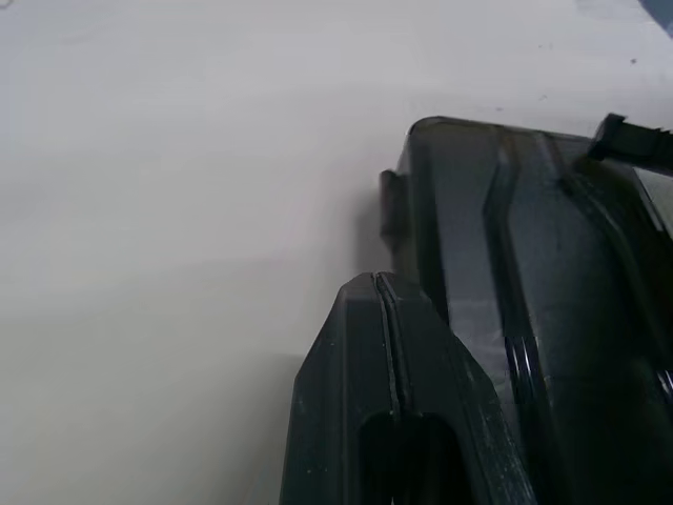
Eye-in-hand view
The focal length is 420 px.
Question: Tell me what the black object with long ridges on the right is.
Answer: It looks like a hard black plastic case or cover with molded ridges.

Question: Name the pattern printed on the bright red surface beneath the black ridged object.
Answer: The surface is whitish, not red, with no printed pattern.

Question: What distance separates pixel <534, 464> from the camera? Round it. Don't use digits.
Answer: Eight centimetres.

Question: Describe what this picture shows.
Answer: A close view from a gripper shows its dark jaws in front of a black, ridged plastic object lying on a pale surface.

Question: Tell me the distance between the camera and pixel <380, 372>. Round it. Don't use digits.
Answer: Six centimetres.

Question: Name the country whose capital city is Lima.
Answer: Peru

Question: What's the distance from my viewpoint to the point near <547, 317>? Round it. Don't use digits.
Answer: Ten centimetres.

